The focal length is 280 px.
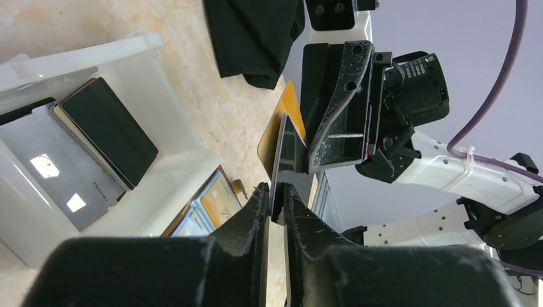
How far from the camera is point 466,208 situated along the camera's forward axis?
1.489 feet

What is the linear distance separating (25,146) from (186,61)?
8.72 inches

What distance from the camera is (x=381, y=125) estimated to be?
13.07 inches

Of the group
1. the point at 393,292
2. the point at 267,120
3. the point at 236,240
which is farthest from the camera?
the point at 267,120

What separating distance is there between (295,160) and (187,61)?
0.265 meters

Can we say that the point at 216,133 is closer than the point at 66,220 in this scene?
No

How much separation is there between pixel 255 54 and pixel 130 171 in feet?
1.031

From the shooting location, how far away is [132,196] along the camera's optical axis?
0.236 meters

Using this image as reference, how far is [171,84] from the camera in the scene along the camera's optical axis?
329 millimetres

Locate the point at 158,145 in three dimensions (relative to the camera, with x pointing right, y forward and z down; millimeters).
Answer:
(-120, 281, -8)

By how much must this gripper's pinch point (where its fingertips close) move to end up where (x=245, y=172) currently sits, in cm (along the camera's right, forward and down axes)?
(-5.0, 30.4, 1.2)

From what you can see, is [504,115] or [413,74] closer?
[413,74]

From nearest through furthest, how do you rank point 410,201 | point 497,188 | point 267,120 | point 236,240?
1. point 236,240
2. point 497,188
3. point 267,120
4. point 410,201

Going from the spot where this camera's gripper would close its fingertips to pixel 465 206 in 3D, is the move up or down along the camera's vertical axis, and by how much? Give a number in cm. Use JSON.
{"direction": "down", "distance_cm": 6.9}

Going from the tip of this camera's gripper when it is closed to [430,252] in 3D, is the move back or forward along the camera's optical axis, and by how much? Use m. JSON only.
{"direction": "back", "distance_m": 0.117}

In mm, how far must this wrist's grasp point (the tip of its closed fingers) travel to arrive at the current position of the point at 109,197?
151

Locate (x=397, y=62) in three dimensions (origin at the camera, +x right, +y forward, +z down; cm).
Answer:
(13.2, 29.7, -9.9)

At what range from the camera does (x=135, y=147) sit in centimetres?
25.1

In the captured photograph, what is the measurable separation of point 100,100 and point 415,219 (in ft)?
1.734

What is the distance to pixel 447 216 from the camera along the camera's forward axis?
0.474 meters

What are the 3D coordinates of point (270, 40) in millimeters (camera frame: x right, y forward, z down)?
(-10, 485, -198)

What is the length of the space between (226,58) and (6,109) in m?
0.302

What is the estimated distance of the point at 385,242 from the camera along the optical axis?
0.546 metres

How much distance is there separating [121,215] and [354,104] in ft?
0.681

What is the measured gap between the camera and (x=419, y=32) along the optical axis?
24.56 inches

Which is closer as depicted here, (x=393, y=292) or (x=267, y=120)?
(x=393, y=292)

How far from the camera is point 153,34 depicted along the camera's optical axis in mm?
209
